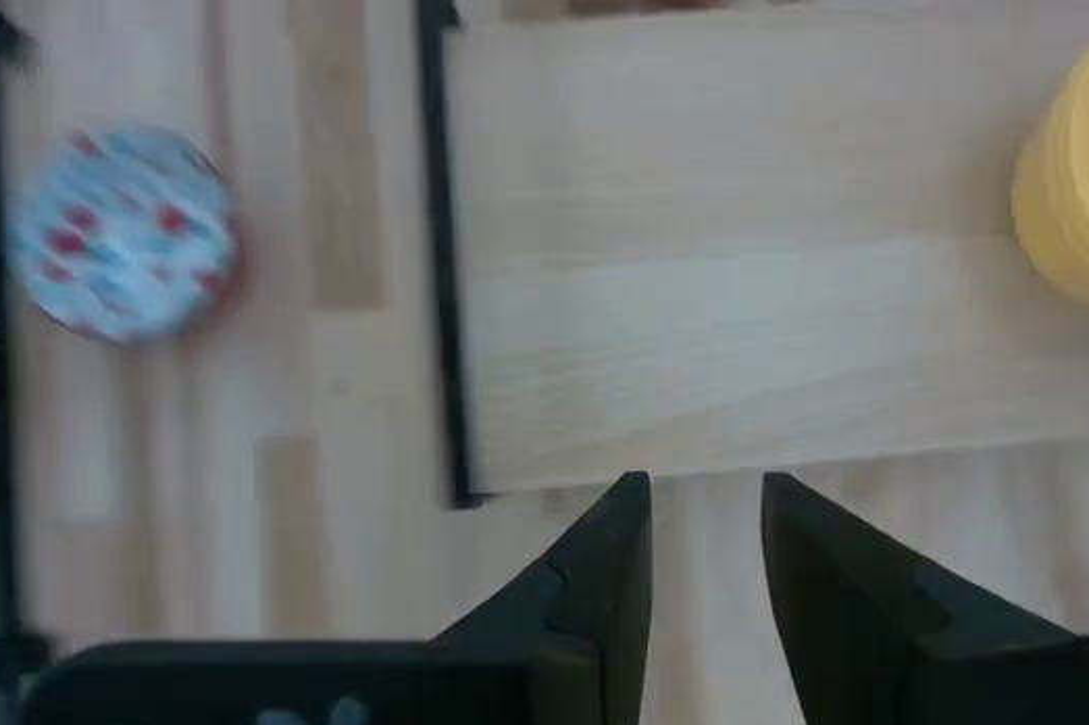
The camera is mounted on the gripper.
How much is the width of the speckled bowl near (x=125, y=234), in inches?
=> 4.9 inches
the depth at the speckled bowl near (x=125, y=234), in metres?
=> 0.410 metres
